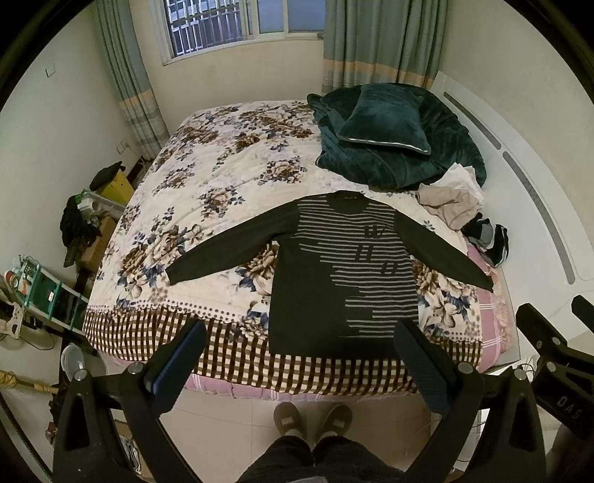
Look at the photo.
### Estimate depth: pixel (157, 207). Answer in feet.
Around 2.9 ft

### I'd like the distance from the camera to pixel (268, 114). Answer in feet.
Around 4.1 ft

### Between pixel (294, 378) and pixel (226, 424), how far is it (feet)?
Around 2.1 ft

